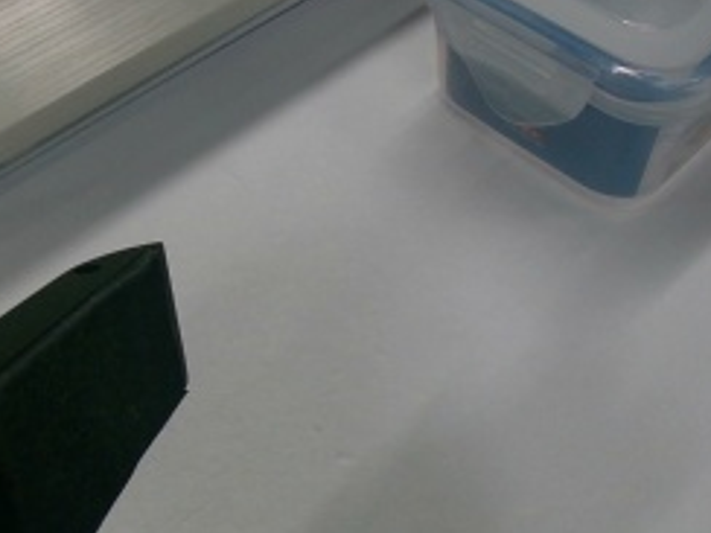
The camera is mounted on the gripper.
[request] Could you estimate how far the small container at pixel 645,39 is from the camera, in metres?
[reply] approximately 0.145 m
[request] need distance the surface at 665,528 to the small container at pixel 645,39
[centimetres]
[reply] approximately 11.3 cm
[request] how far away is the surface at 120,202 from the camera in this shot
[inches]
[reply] approximately 8.0 in
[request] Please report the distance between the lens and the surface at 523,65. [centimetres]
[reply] approximately 16.2 cm
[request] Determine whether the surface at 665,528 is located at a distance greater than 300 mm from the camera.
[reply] nope
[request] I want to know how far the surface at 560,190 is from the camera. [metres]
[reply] approximately 0.186 m
